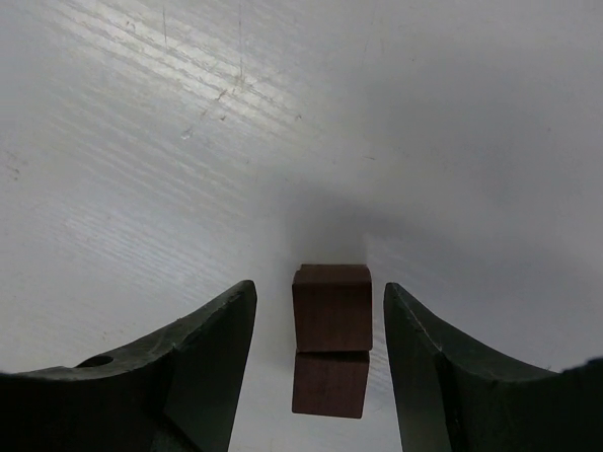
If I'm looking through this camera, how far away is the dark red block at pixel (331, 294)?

5.8 inches

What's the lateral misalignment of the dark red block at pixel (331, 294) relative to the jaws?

right 0.2 inches

